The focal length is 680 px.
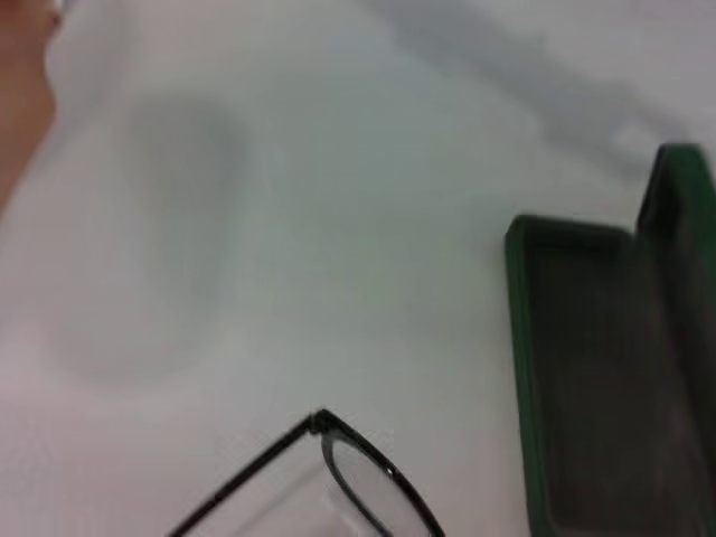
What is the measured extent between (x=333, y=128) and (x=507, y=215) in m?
0.100

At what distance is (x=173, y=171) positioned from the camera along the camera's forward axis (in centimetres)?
32.7

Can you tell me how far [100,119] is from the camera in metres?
0.331

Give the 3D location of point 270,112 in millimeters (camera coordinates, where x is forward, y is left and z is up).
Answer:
(340, 48, 79)

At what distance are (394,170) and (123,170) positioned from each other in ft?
0.436

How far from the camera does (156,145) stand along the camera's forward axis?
331 mm

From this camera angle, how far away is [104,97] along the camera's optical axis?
1.099 ft

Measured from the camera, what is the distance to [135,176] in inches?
12.77

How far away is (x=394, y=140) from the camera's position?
0.346 metres

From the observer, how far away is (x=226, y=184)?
12.94 inches

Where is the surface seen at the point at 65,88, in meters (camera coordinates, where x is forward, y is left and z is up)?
(0.335, 0.147, 0.089)

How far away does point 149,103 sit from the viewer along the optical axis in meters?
0.338

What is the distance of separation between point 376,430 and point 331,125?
15.3 centimetres

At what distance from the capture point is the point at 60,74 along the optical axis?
33.7 cm

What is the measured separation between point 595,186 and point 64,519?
0.285 m

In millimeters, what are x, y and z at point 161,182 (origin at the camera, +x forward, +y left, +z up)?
(324, 97, 42)
